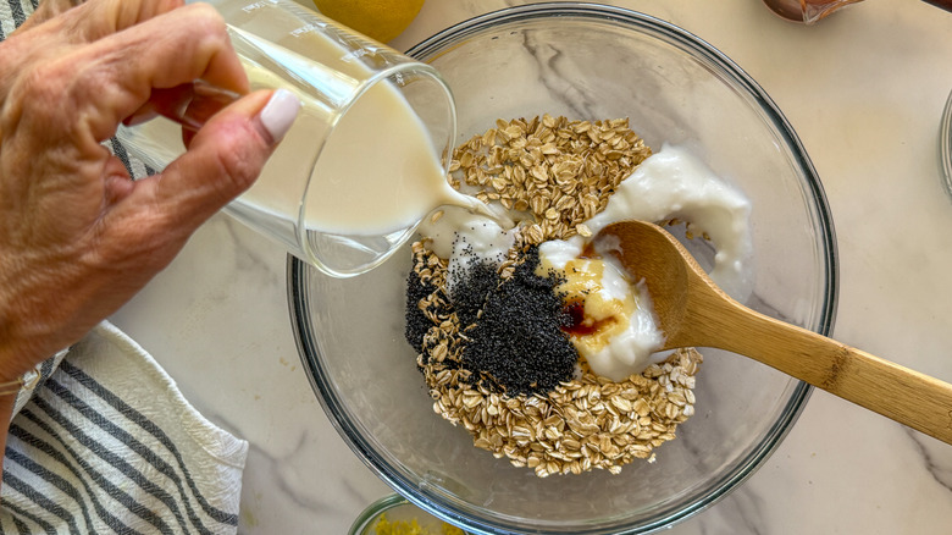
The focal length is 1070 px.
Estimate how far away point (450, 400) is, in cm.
44.7
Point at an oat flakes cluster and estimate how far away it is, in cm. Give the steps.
Pixel: (557, 210)
Edges: (530, 120), (569, 472)
Apparent size = √((569 − 530)² + (472 − 120)²) = 354 px
Actual size ≈ 14.8 cm
Distance = focal length × actual size ÷ apparent size = 1070 × 14.8 ÷ 354 = 44.7 cm
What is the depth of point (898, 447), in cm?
46.3
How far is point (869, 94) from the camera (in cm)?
46.2
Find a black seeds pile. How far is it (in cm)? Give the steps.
Pixel: (521, 335)
Edges: (513, 395), (533, 247)
Apparent size = √((533 − 513)² + (395 − 247)²) = 149 px
Actual size ≈ 6.1 cm
Distance = focal length × actual size ÷ apparent size = 1070 × 6.1 ÷ 149 = 43.8 cm
